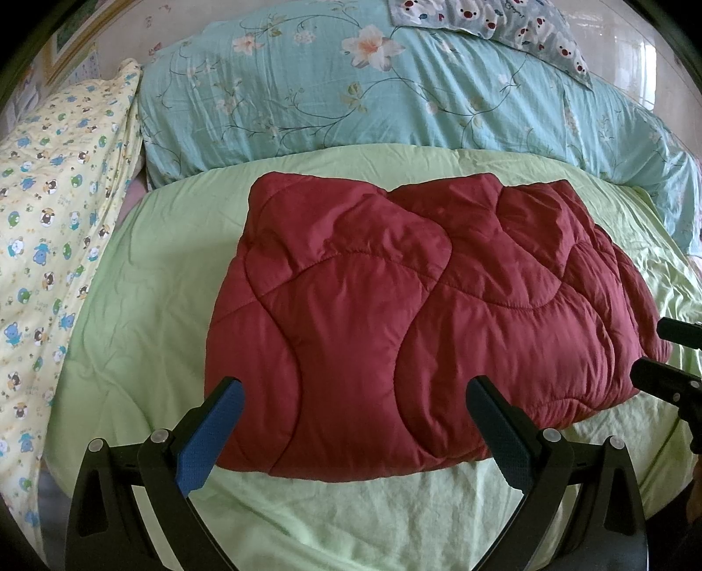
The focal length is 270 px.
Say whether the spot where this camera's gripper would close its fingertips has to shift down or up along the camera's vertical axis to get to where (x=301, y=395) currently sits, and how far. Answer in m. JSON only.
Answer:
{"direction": "down", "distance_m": 0.032}

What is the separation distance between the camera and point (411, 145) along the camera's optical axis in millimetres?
528

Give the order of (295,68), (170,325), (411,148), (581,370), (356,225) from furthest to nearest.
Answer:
(411,148) > (295,68) > (170,325) > (356,225) > (581,370)

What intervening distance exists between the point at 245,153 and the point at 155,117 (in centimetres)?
28.5

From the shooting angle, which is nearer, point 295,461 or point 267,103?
point 295,461

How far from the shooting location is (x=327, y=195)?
10.36 inches

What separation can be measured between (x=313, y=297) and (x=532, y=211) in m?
0.249

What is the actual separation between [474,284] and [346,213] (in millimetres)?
134

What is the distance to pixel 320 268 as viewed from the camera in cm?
21.8

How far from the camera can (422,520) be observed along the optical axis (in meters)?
0.163

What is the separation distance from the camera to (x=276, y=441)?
0.505 feet

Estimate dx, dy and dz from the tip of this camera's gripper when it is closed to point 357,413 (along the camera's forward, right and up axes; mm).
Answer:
(25, 2, -38)

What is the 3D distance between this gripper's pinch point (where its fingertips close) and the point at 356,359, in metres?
0.041

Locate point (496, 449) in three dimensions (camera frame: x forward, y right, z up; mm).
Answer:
(73, 49, -53)

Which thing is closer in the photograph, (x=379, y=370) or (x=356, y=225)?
(x=379, y=370)

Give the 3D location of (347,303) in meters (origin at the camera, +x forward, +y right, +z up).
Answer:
(0.192, -0.005, -0.007)

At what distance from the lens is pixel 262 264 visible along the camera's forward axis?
23.4 cm

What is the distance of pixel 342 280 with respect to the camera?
0.673 feet

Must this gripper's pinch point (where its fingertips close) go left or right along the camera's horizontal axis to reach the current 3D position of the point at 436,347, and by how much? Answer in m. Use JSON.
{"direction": "right", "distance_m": 0.053}

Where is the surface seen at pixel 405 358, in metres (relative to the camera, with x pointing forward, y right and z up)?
(0.168, 0.032, -0.041)

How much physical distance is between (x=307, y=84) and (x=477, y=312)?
0.531 meters

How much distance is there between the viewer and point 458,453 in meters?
0.147

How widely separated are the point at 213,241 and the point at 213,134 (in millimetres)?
323

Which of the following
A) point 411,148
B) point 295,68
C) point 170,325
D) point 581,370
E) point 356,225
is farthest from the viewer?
point 411,148

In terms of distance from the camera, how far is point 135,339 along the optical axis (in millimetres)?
290

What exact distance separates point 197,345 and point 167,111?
0.581 meters

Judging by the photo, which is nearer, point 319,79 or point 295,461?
point 295,461
